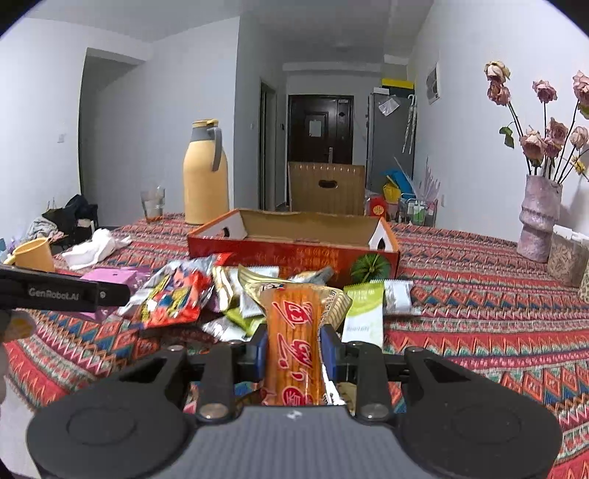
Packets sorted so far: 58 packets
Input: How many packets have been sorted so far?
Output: 58 packets
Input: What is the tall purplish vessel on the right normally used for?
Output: It is a vase, used for holding flowers.
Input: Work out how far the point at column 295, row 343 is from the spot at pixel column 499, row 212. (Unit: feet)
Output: 4.3 feet
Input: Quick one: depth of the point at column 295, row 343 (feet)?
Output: 0.4 feet
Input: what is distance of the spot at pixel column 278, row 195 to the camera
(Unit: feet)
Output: 15.3 feet
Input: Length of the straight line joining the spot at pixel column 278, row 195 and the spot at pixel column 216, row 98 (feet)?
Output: 7.5 feet
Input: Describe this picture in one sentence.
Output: A black gripper reaches over a table with a red patterned cloth, holding a packet in front of other packets, an open box and a jug, with a white-walled room behind.
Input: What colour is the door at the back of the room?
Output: The door is dark brown, almost black.
